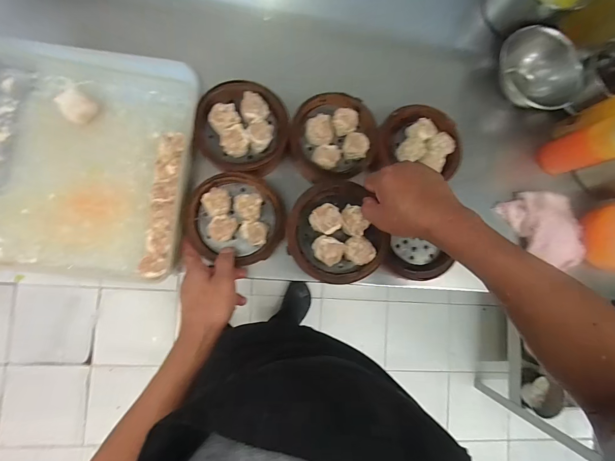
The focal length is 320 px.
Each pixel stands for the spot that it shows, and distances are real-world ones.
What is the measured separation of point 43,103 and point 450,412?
1.740m

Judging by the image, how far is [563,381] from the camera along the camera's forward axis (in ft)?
1.034

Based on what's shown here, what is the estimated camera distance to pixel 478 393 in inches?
55.56

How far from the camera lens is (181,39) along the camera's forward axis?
0.631m

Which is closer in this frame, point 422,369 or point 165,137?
point 165,137

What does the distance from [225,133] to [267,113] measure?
79mm

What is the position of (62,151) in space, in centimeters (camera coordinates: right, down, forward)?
(-36.1, -11.7, 47.2)

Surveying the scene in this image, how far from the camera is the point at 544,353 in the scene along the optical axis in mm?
322

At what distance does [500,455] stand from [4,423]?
2044mm

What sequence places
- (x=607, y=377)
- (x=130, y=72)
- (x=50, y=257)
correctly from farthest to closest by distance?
1. (x=130, y=72)
2. (x=50, y=257)
3. (x=607, y=377)

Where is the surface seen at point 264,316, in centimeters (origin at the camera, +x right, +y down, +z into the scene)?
(-18.4, 36.7, 136.9)

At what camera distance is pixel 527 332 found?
0.329 m

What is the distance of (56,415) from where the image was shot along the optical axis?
4.035 feet

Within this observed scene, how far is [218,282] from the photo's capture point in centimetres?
41.1

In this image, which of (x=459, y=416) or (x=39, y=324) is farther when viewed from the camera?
(x=459, y=416)

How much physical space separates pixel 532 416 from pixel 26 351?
1.917 meters

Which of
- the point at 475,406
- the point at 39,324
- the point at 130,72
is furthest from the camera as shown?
the point at 475,406

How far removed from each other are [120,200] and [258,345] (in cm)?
40.6

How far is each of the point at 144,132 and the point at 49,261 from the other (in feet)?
0.756

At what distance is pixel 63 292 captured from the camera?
4.180 feet

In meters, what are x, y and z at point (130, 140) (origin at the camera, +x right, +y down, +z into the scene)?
(-0.272, -0.138, 0.490)

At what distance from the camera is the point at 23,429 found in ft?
3.973

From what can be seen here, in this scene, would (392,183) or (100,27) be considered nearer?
(392,183)
